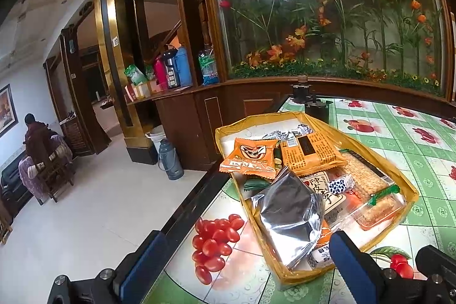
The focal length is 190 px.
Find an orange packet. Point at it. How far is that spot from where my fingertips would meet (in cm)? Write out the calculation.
Where the fingertips would meet: pixel (247, 225), depth: about 13.1 cm
Orange packet: pixel (252, 157), depth: about 24.8 cm
Ahead = object depth - fingertip depth = 24.8 - 13.1 = 11.7 cm
Right of the fingertips: about 0.6 cm
Down from the fingertips: about -5.7 cm
Straight-line distance = sqrt(ahead^2 + right^2 + down^2) = sqrt(11.7^2 + 0.6^2 + (-5.7)^2) = 13.0 cm
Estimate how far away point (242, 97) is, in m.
1.374
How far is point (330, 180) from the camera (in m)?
0.208
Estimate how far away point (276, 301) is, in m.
0.143
